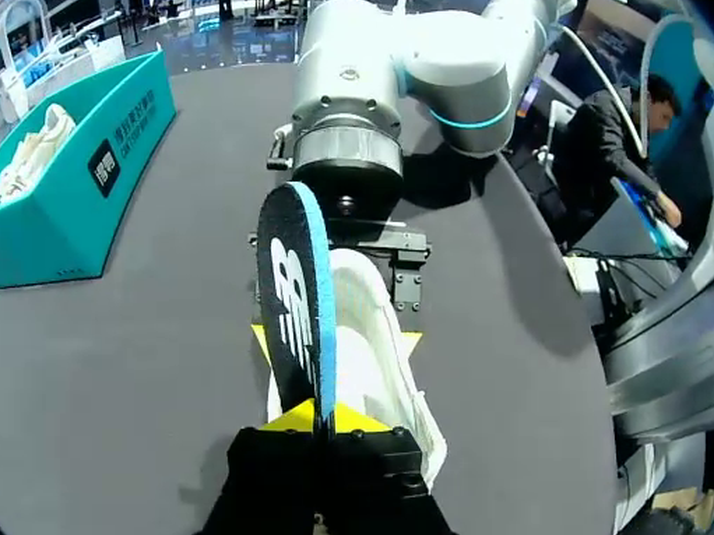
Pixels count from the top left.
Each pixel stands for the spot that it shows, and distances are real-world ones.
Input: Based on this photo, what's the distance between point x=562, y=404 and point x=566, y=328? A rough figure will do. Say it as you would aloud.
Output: Ten centimetres
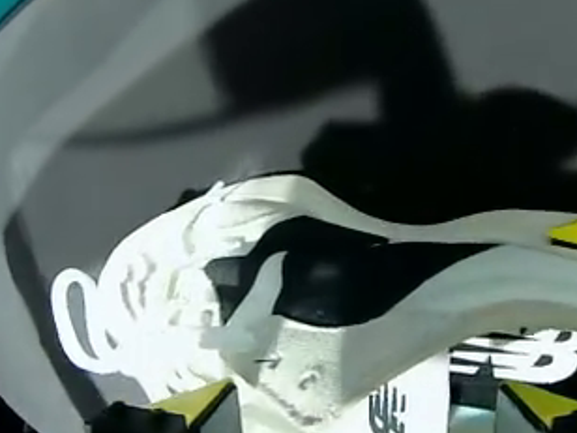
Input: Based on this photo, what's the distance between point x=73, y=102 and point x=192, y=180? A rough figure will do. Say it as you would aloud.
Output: Fourteen centimetres
